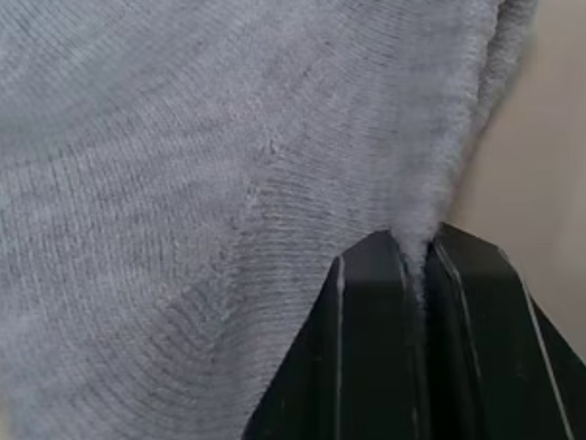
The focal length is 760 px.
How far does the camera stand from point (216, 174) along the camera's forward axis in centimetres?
10.6

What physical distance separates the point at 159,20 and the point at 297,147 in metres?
0.04

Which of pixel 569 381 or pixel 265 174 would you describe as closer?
pixel 569 381

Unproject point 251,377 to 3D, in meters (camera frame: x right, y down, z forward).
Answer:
(-0.005, 0.019, 0.093)

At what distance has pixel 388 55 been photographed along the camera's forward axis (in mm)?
106

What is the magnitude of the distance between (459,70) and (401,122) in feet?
0.03

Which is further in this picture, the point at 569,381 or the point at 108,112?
the point at 108,112

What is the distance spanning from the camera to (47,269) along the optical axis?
0.10 meters

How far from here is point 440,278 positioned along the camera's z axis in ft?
0.26

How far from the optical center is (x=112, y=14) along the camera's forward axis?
0.417 ft

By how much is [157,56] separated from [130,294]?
4.0cm

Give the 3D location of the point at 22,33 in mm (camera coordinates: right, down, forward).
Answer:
(-46, -32, 133)

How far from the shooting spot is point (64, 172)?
0.355ft

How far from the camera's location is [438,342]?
7.4 centimetres

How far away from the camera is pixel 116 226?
103 millimetres

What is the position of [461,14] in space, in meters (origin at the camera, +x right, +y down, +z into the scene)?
(0.023, -0.028, 0.099)

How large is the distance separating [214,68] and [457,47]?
3.8 cm

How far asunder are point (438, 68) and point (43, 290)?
0.192ft

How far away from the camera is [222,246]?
0.333ft

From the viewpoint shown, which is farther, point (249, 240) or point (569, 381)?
point (249, 240)
